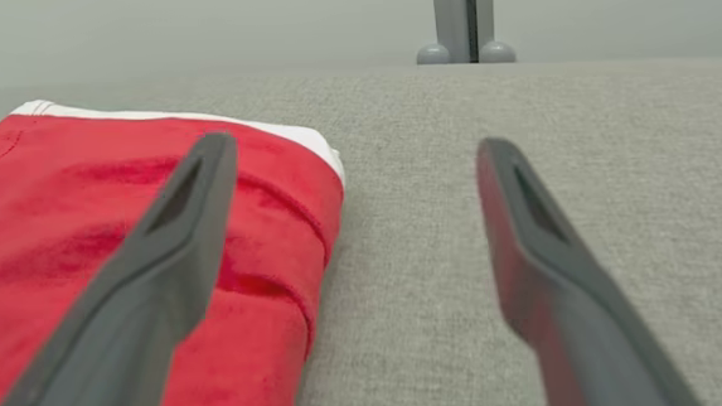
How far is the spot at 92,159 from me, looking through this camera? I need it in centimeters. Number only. 23.0
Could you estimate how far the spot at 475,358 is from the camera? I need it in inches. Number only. 8.1
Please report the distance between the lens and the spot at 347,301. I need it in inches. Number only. 9.1
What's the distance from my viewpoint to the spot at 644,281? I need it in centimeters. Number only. 21.9
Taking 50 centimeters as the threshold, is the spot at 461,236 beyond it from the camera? no
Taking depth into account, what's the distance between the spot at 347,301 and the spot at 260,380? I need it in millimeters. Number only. 58
